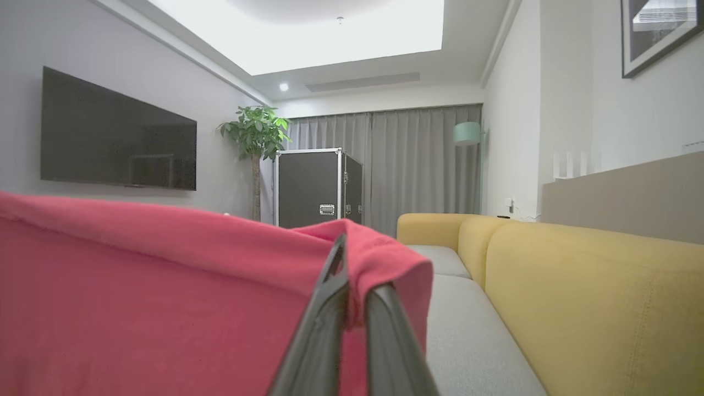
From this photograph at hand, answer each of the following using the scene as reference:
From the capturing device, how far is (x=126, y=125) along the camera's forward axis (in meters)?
2.060

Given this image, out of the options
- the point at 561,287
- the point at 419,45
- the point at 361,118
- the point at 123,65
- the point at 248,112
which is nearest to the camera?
the point at 561,287

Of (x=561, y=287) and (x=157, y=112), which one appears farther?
(x=157, y=112)

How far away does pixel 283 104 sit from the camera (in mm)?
3997

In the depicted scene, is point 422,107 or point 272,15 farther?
point 422,107

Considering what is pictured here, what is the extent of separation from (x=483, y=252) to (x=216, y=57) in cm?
331.1

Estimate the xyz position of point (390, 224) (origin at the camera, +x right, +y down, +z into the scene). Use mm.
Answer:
(518, 57, 3671)

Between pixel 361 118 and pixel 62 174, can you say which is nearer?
pixel 62 174

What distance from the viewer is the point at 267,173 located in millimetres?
3855

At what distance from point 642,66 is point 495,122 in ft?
5.516

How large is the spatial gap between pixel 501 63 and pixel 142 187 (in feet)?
11.012

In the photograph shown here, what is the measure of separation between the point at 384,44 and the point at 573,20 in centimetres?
176.6

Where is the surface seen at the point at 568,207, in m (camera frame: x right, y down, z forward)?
(1.000, -0.060, 1.228)

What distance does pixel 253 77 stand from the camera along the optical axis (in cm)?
339.7

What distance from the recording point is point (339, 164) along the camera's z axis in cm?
266.1

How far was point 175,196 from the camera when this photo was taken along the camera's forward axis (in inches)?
100.86

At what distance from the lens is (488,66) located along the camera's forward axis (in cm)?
283.8

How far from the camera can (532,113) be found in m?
1.663

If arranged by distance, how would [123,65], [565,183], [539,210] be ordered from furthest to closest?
[123,65] > [539,210] > [565,183]

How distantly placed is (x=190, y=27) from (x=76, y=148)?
5.189 ft

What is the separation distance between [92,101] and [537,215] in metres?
3.040

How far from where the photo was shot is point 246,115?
10.695 feet

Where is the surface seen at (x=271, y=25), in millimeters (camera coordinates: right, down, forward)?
(-774, -1856, 2539)
